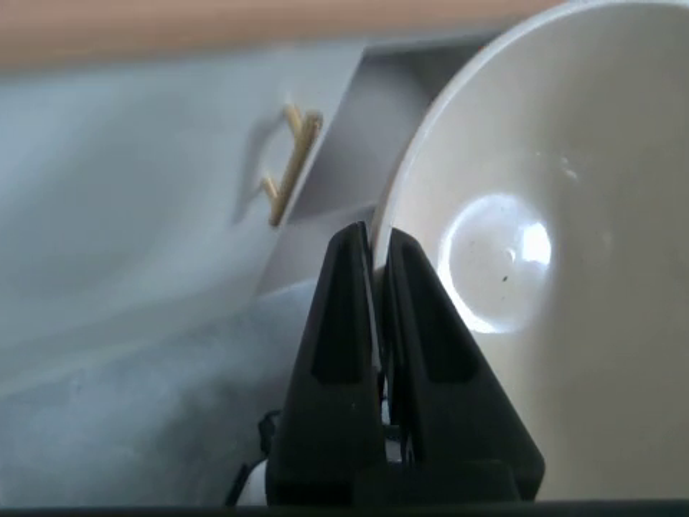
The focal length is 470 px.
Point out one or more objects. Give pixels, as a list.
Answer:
- bowl (627, 216)

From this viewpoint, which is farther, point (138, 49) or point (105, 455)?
point (105, 455)

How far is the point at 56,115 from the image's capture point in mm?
213

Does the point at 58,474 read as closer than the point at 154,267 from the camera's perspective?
No

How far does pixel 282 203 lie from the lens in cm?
36.3

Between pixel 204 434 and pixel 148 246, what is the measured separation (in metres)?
0.53

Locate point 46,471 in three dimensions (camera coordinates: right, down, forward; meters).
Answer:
(-0.460, 0.330, 0.707)

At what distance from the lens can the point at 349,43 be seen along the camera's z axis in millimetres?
253

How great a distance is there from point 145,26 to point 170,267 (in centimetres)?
31.5

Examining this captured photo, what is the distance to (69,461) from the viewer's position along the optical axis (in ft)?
2.37

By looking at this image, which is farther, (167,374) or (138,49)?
(167,374)

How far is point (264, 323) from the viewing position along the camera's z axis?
0.91 metres

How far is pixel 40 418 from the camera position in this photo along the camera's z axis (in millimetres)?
722

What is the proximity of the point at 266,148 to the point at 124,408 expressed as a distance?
0.64 m

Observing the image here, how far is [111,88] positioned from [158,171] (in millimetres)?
86

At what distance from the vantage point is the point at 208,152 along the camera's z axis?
29.7 cm

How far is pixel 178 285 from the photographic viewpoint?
529 mm

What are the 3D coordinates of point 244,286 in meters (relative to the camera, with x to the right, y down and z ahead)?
(-0.142, 0.040, 0.666)
